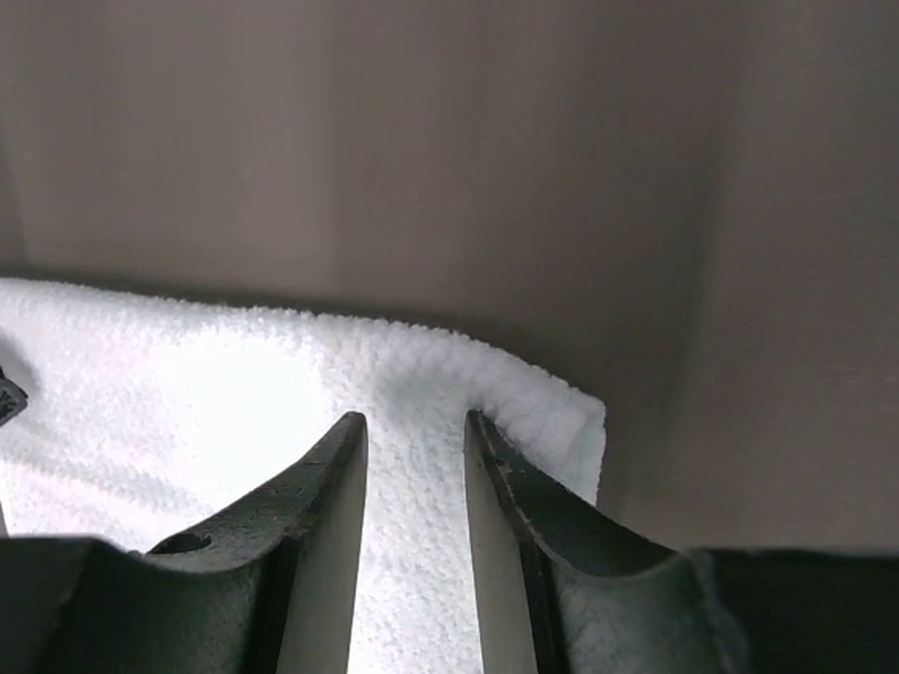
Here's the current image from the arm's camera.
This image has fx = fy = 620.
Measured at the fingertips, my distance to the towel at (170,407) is 9.1 centimetres.
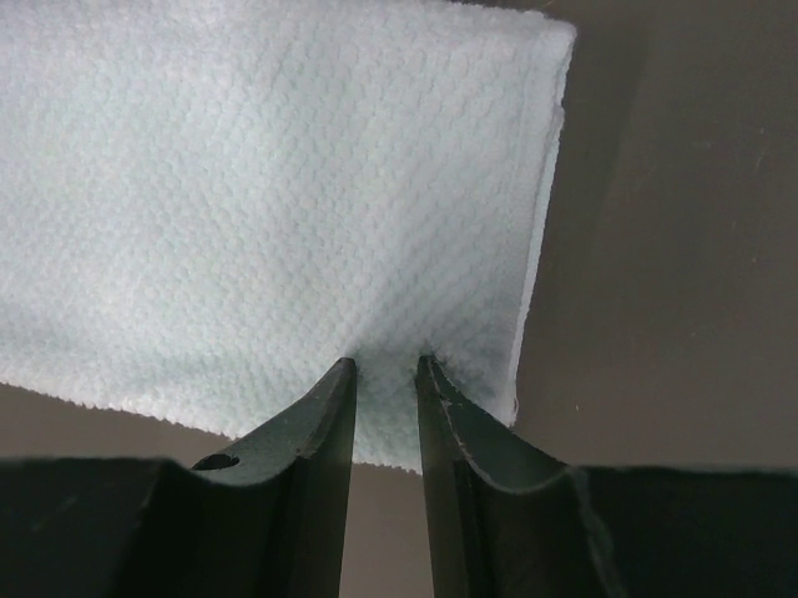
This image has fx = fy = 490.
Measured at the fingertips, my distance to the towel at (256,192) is 6.5 centimetres.
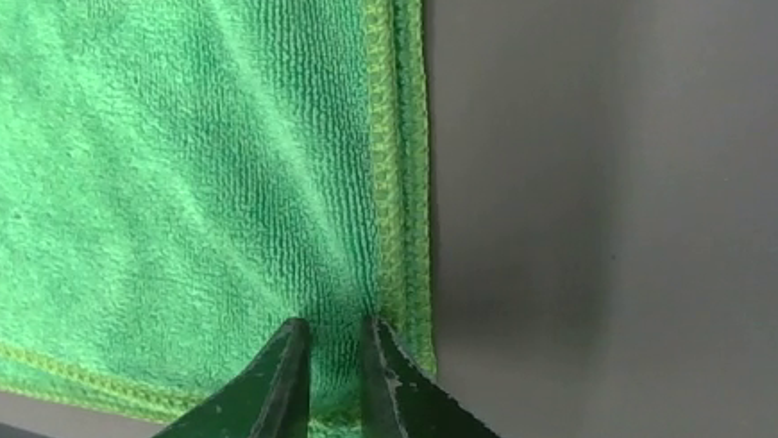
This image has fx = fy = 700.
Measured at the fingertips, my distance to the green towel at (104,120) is 7.3 centimetres.
